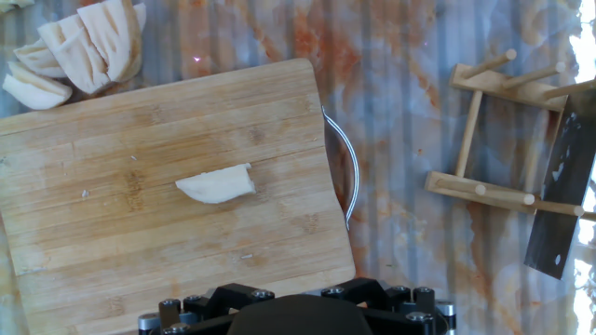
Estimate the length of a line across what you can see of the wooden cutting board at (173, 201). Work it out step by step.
True span ≈ 33.2 cm
Endpoints: (7, 236), (329, 169)
Span in pixels = √((329 − 7)² + (236 − 169)²) = 329 px
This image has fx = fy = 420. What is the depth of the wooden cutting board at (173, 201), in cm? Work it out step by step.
Distance = focal length × true span ÷ span in pixels = 420 × 33.2 ÷ 329 = 42.4 cm
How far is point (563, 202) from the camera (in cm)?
38.7
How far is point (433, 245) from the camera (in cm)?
45.4
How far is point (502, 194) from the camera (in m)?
0.440
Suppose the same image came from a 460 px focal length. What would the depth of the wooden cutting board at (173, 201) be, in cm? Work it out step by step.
Distance = focal length × true span ÷ span in pixels = 460 × 33.2 ÷ 329 = 46.4 cm
